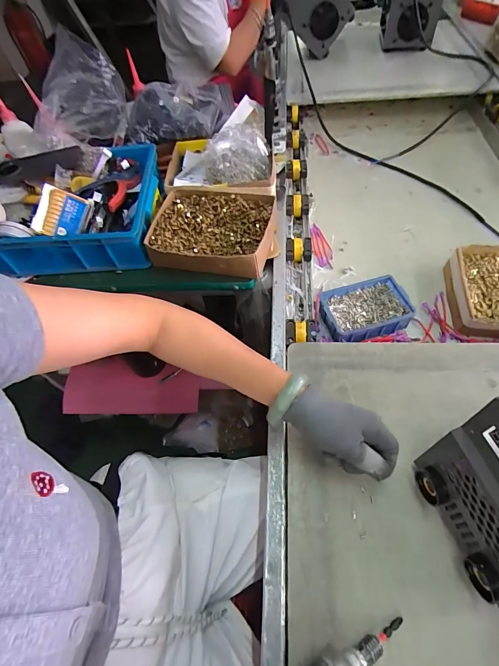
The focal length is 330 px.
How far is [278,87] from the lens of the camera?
914 mm

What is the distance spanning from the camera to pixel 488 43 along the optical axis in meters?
0.984

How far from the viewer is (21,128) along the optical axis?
2.752ft

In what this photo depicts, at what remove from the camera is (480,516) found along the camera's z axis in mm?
288

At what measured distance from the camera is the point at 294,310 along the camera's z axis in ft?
1.971

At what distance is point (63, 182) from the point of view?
0.682 metres

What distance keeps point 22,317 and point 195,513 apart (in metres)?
0.348

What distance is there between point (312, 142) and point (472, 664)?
44.06 inches

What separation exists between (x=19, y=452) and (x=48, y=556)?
0.234 ft

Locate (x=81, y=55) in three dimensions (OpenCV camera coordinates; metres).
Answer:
(-0.341, -0.567, 0.716)

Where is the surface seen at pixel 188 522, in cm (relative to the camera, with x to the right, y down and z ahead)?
(-8.3, 26.4, 45.4)

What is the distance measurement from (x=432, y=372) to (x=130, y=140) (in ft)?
2.660

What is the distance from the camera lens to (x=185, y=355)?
39.0 cm

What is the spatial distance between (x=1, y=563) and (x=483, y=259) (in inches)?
30.84

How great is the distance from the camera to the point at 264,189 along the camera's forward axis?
64.4cm

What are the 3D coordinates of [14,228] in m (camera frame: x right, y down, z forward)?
(-0.398, -0.176, 0.586)

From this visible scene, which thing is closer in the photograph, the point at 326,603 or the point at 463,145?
the point at 326,603

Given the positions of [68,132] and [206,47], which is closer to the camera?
[68,132]

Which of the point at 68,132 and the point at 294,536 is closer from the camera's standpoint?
the point at 294,536

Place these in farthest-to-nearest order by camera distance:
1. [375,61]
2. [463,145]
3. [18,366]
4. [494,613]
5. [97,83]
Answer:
[375,61], [463,145], [97,83], [494,613], [18,366]

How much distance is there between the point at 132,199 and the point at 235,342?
1.436 feet

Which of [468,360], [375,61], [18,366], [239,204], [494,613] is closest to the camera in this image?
[18,366]

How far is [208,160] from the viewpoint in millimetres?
699
